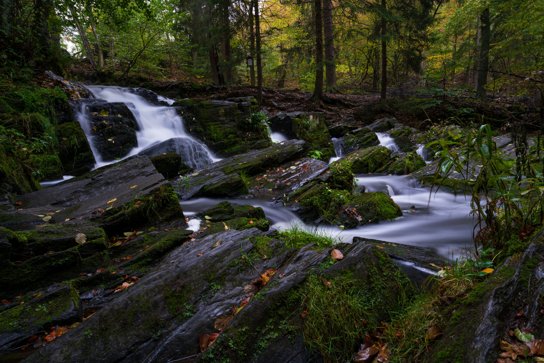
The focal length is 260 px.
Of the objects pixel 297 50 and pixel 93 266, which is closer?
pixel 93 266

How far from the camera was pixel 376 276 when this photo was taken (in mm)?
2457

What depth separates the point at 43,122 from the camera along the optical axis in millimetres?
7160

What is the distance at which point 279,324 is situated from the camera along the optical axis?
7.13ft

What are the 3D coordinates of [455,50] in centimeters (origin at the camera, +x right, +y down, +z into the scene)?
(1731, -1237, 2505)

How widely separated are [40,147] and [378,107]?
15.0 m

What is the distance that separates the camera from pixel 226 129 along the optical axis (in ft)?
37.4

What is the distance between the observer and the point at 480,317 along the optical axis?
67.1 inches

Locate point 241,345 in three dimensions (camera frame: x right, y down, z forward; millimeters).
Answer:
(-236, 1262, 2045)

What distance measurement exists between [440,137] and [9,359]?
4262 millimetres

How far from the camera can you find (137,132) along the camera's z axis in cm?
1031

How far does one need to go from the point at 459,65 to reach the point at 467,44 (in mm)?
3341

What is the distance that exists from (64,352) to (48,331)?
57 centimetres

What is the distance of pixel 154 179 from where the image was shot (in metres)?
5.28

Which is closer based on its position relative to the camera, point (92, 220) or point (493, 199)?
point (493, 199)

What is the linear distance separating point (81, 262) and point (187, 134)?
28.0ft

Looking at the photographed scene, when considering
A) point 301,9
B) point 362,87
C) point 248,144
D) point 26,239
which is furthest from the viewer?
point 362,87

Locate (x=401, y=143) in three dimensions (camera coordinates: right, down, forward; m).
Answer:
(5.87, -1.75, 12.03)

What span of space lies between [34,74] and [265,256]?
12.2m

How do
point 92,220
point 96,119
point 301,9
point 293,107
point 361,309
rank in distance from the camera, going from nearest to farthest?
point 361,309, point 92,220, point 96,119, point 293,107, point 301,9

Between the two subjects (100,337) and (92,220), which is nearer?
(100,337)

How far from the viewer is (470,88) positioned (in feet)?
49.6

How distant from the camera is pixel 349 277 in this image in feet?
7.92
